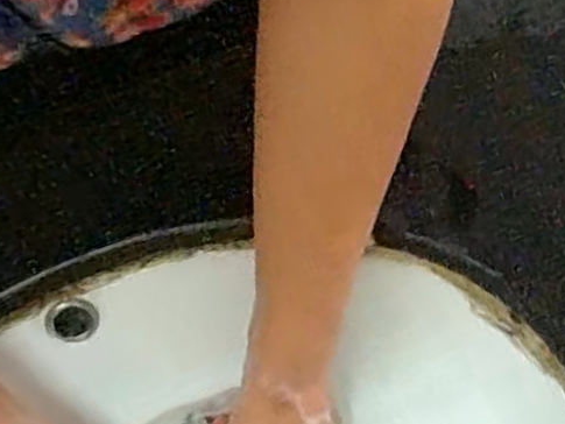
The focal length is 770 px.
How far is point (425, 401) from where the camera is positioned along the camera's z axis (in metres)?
0.458

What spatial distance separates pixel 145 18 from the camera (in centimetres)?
35.8

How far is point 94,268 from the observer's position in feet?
1.505

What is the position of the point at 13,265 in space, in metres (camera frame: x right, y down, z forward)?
(-0.196, 0.043, 0.617)

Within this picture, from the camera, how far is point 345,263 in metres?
0.365

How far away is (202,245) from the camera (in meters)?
0.453

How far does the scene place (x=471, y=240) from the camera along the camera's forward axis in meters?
0.413

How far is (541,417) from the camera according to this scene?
425 millimetres

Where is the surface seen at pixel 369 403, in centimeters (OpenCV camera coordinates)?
(5.5, 12.1, 47.0)

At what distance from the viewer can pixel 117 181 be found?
0.626m

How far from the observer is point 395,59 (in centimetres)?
33.5

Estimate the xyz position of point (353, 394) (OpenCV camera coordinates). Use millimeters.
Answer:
(45, 115, 473)
